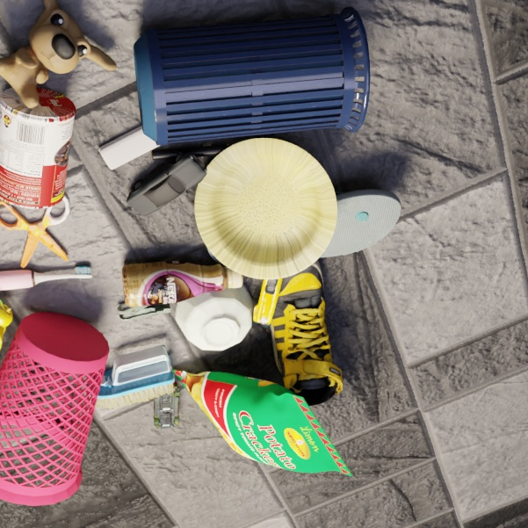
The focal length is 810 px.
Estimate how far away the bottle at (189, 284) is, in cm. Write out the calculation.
Edges: (123, 286), (243, 278)
Physical size parallel to the image plane ≈ 16.7 cm
Size in the image = √((243 - 123)² + (286 - 278)²) = 120 px
Depth = focal length · physical size / size in the image = 810 · 16.7 / 120 = 112.7 cm
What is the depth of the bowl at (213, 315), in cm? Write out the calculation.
Edges: (172, 316), (252, 316)
Physical size parallel to the image plane ≈ 11.6 cm
Size in the image = 252 - 172 = 80 px
Depth = focal length · physical size / size in the image = 810 · 11.6 / 80 = 117.5 cm
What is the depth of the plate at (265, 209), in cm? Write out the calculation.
Edges: (193, 210), (338, 210)
Physical size parallel to the image plane ≈ 18.8 cm
Size in the image = 338 - 193 = 145 px
Depth = focal length · physical size / size in the image = 810 · 18.8 / 145 = 105.0 cm
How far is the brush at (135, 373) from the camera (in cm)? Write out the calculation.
Edges: (96, 402), (175, 380)
Physical size parallel to the image plane ≈ 12.4 cm
Size in the image = √((175 - 96)² + (402 - 380)²) = 82 px
Depth = focal length · physical size / size in the image = 810 · 12.4 / 82 = 122.5 cm
